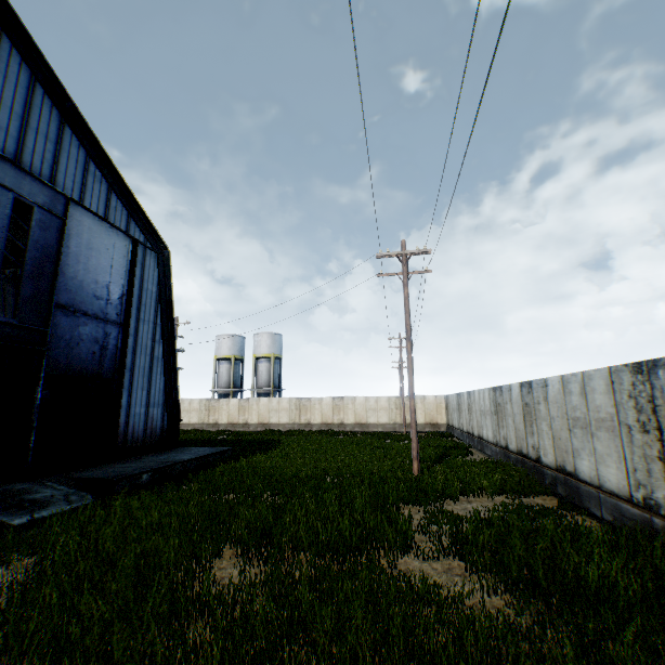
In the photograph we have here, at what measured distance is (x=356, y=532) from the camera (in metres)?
7.02

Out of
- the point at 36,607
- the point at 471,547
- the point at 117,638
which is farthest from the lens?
the point at 471,547

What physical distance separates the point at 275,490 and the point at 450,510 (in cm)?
546

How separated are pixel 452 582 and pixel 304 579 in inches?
100

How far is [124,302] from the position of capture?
16.5 metres

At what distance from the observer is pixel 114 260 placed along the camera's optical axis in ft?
52.7

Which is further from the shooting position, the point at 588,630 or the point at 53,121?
the point at 53,121

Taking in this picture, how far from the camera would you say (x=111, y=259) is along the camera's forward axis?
1589 cm

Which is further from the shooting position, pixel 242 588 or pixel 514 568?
pixel 514 568

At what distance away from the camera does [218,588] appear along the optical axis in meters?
5.23

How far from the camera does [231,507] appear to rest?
979 centimetres

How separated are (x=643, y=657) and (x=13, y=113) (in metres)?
20.0

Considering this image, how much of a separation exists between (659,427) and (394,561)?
5.59m

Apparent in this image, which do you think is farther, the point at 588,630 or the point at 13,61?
the point at 13,61

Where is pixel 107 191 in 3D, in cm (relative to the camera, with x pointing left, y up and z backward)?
(1032, 647, -1592)

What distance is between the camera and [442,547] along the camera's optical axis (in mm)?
6827

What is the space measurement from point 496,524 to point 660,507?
303 cm

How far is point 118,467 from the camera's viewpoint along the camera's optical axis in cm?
1342

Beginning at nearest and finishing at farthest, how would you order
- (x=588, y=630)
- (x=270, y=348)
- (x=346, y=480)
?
1. (x=588, y=630)
2. (x=346, y=480)
3. (x=270, y=348)

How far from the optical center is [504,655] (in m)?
3.89

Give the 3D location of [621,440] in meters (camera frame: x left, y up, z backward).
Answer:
(-6.41, -2.41, -7.71)

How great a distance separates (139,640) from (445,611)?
13.2ft

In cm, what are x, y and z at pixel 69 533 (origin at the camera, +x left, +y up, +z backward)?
(599, -459, -785)
